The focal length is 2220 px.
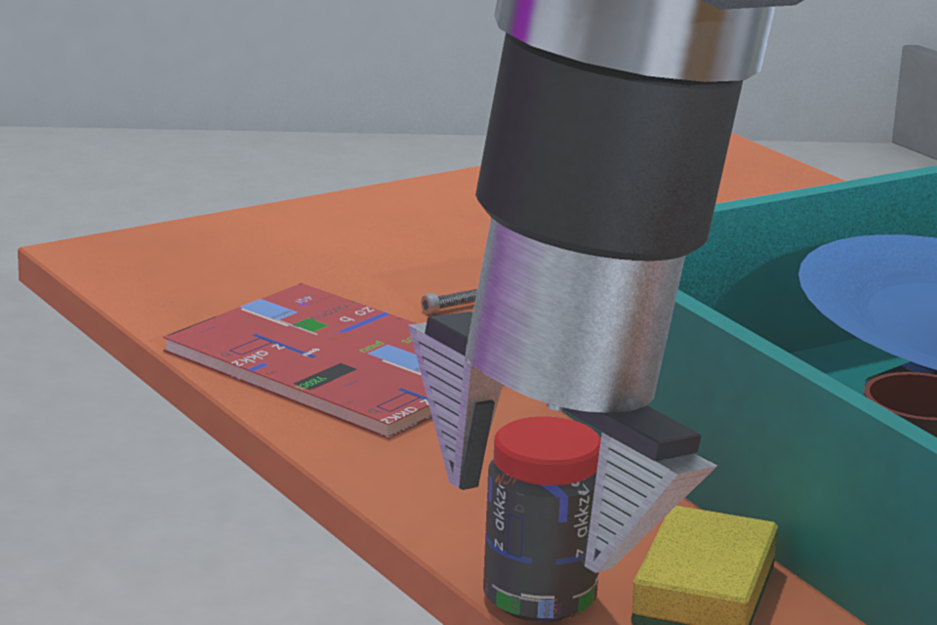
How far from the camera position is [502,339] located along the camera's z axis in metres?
0.615

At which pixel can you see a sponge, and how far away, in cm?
[704, 569], 121.3 cm

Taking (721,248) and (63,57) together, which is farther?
(63,57)

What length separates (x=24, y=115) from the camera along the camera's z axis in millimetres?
4529

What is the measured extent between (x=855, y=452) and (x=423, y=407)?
0.335 metres

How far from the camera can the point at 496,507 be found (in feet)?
3.916

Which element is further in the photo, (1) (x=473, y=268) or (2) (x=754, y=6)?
(1) (x=473, y=268)

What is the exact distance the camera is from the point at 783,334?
61.15 inches

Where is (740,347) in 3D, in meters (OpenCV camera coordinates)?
(0.157, 0.020, 1.280)

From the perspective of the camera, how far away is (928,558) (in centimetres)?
116.5

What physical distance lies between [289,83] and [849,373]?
3.104 metres

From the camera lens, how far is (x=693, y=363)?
1324mm

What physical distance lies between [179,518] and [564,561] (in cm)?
184.9

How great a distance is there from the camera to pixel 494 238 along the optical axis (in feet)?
2.022

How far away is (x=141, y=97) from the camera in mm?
4526

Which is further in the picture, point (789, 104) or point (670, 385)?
point (789, 104)

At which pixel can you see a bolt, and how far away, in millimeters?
[446,301], 1612 millimeters

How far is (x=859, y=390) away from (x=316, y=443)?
0.376 metres

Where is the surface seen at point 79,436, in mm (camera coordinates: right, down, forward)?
(-561, 178, 3205)
